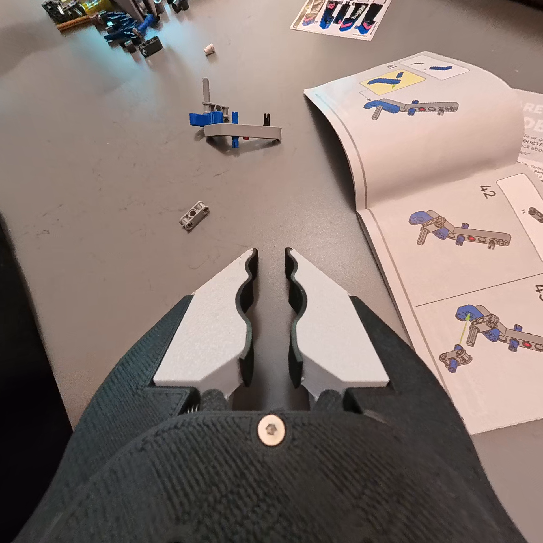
Prompt: Estimate depth: the small grey connector seen at (194,213). Measure in m.
Response: Roughly 0.171 m

Prompt: Estimate depth: the spot at pixel (504,458). Measure in m.
Response: Roughly 0.110 m

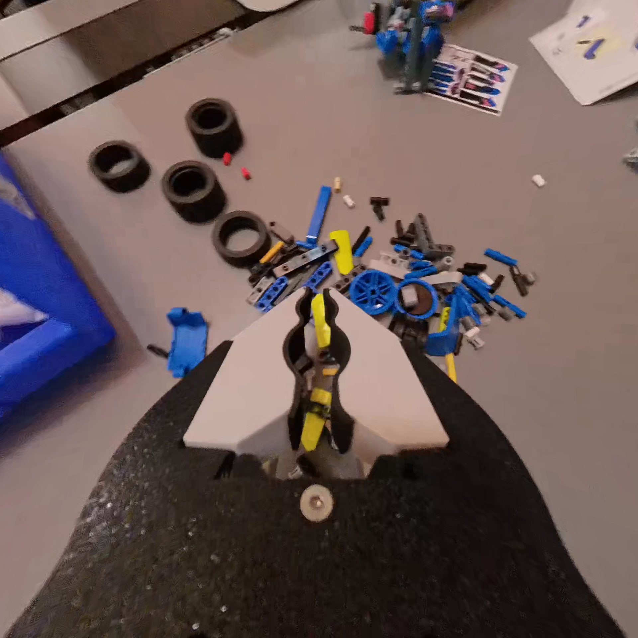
Prompt: Estimate depth: the partly built blue model seen at (410,41). Measure in m.
Response: Roughly 0.238 m

Prompt: Estimate depth: the sticker sheet seen at (469,79). Measure in m.
Response: Roughly 0.270 m

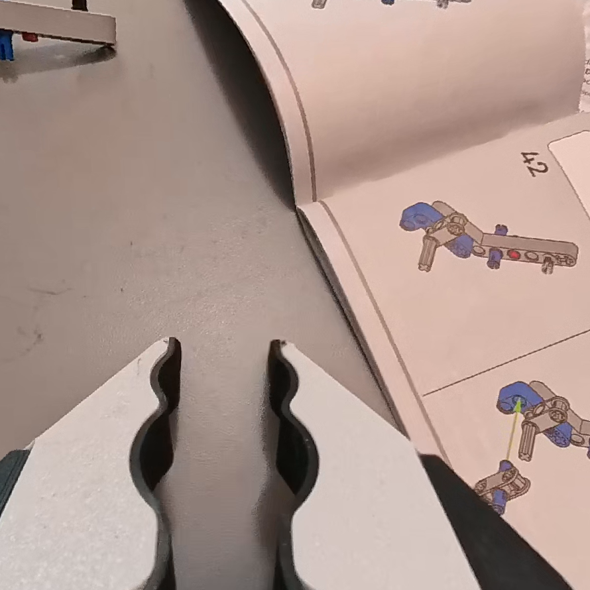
Prompt: Estimate depth: the part-built assembly seen at (15,22). Measure in m.
Response: Roughly 0.177 m

Prompt: Estimate depth: the spot at pixel (123,149). Measure in m.
Response: Roughly 0.179 m

